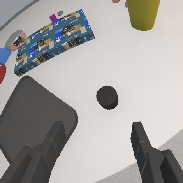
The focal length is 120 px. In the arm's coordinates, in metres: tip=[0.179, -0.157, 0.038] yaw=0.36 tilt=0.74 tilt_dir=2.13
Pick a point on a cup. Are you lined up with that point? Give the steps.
Cup: at (143, 13)
Going straight down, the gripper lands at: (106, 133)
Error right in the picture ≈ 0.082 m
Error up in the picture ≈ 0.210 m
Picture right, in the arm's axes = (cos(yaw), sin(yaw)) = (cos(0.36), sin(0.36)) = (0.936, 0.352)
Picture up, in the arm's axes = (-sin(yaw), cos(yaw)) = (-0.352, 0.936)
Move = error right * picture right + error up * picture up = 0.082 * (0.936, 0.352) + 0.210 * (-0.352, 0.936) = (0.003, 0.225) m
Goal = tip + move = (0.179, -0.157) + (0.003, 0.225) = (0.182, 0.068) m
Length of the move = sqrt(0.003^2 + 0.225^2) = 0.225 m
Lined up (within 0.02 m)? 0.225 >= 0.02, so no
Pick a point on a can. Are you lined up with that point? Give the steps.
Can: at (15, 40)
Going straight down, the gripper lands at: (106, 133)
Error right in the picture ≈ -0.305 m
Error up in the picture ≈ 0.265 m
Picture right, in the arm's axes = (cos(yaw), sin(yaw)) = (cos(0.36), sin(0.36)) = (0.936, 0.352)
Picture up, in the arm's axes = (-sin(yaw), cos(yaw)) = (-0.352, 0.936)
Move = error right * picture right + error up * picture up = -0.305 * (0.936, 0.352) + 0.265 * (-0.352, 0.936) = (-0.379, 0.141) m
Goal = tip + move = (0.179, -0.157) + (-0.379, 0.141) = (-0.200, -0.016) m
Length of the move = sqrt((-0.379)^2 + 0.141^2) = 0.404 m
Lined up (within 0.02 m)? 0.404 >= 0.02, so no
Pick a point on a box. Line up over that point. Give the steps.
Box: at (52, 41)
Going straight down, the gripper lands at: (106, 133)
Error right in the picture ≈ -0.127 m
Error up in the picture ≈ 0.199 m
Picture right, in the arm's axes = (cos(yaw), sin(yaw)) = (cos(0.36), sin(0.36)) = (0.936, 0.352)
Picture up, in the arm's axes = (-sin(yaw), cos(yaw)) = (-0.352, 0.936)
Move = error right * picture right + error up * picture up = -0.127 * (0.936, 0.352) + 0.199 * (-0.352, 0.936) = (-0.189, 0.142) m
Goal = tip + move = (0.179, -0.157) + (-0.189, 0.142) = (-0.010, -0.015) m
Length of the move = sqrt((-0.189)^2 + 0.142^2) = 0.236 m
Lined up before moving (within 0.02 m)? 0.236 >= 0.02, so no
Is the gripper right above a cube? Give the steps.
Cube: at (53, 18)
Going straight down, the gripper lands at: (106, 133)
Error right in the picture ≈ -0.175 m
Error up in the picture ≈ 0.336 m
Picture right, in the arm's axes = (cos(yaw), sin(yaw)) = (cos(0.36), sin(0.36)) = (0.936, 0.352)
Picture up, in the arm's axes = (-sin(yaw), cos(yaw)) = (-0.352, 0.936)
Move = error right * picture right + error up * picture up = -0.175 * (0.936, 0.352) + 0.336 * (-0.352, 0.936) = (-0.282, 0.253) m
Goal = tip + move = (0.179, -0.157) + (-0.282, 0.253) = (-0.103, 0.096) m
Length of the move = sqrt((-0.282)^2 + 0.253^2) = 0.379 m
Lined up (within 0.02 m)? 0.379 >= 0.02, so no
